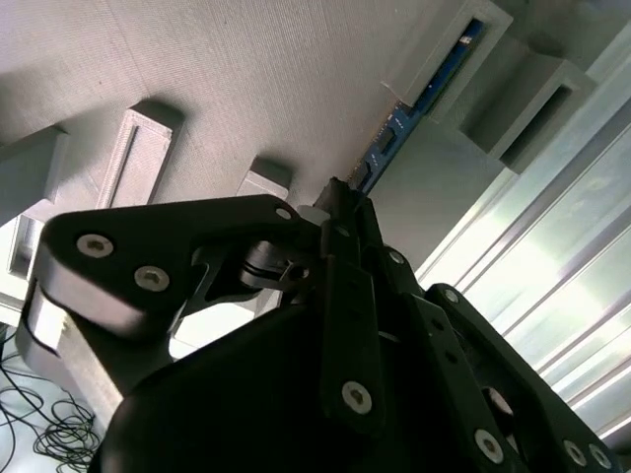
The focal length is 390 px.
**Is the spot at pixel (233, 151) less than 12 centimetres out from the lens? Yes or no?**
no

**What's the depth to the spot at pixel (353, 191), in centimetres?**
15.4 centimetres

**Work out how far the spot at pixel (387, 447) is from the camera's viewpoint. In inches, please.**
2.5 inches

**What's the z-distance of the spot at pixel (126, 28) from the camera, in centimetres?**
13.2 centimetres

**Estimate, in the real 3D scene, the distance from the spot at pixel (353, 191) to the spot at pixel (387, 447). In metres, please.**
0.104 metres

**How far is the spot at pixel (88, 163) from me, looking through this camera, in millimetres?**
158 millimetres

